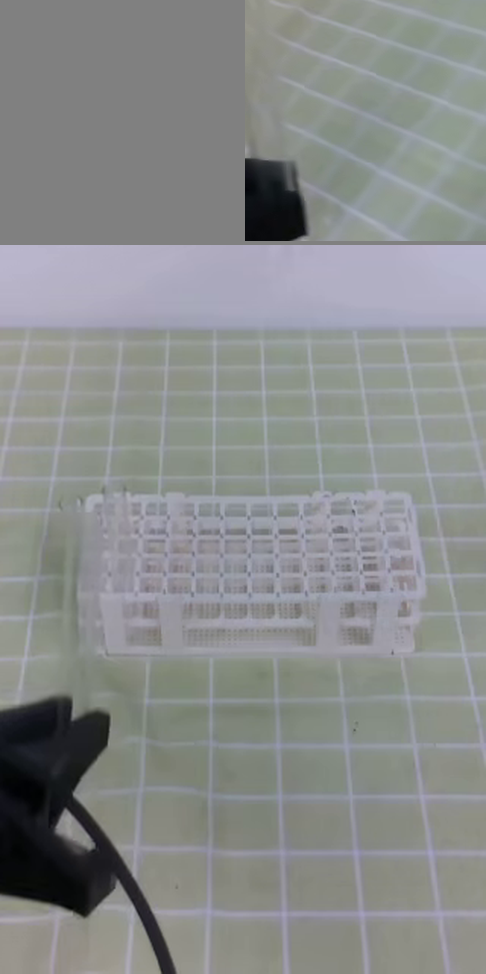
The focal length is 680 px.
What depth would a depth sensor at the camera report for pixel (x=337, y=95) in m? Tell me briefly.
The range from the camera to pixel (x=337, y=95) is 0.62 m.
What depth would a depth sensor at the camera report for pixel (x=310, y=181) in m? Tell me briefly.
The range from the camera to pixel (x=310, y=181) is 0.56 m.
What depth would a depth sensor at the camera report for pixel (x=449, y=64) in m? Tell me briefly.
The range from the camera to pixel (x=449, y=64) is 0.59 m.
What depth would a depth sensor at the camera report for pixel (x=382, y=182) in m? Tell me briefly.
The range from the camera to pixel (x=382, y=182) is 0.53 m.
What depth would a depth sensor at the camera report for pixel (x=336, y=73) in m? Tell me briefly.
The range from the camera to pixel (x=336, y=73) is 0.64 m.
What depth would a depth sensor at the camera report for pixel (x=291, y=2) in m? Tell me briefly.
The range from the camera to pixel (x=291, y=2) is 0.74 m.
Please report the distance between the lens and pixel (x=440, y=55). In m, please. Tell me briefly.
Along the camera's viewing axis, pixel (x=440, y=55) is 0.60 m out.
Pixel (x=449, y=64) is how far from pixel (x=291, y=2) in m? Tell me briefly.
The segment joining pixel (x=291, y=2) and pixel (x=449, y=64) has a length of 0.23 m.
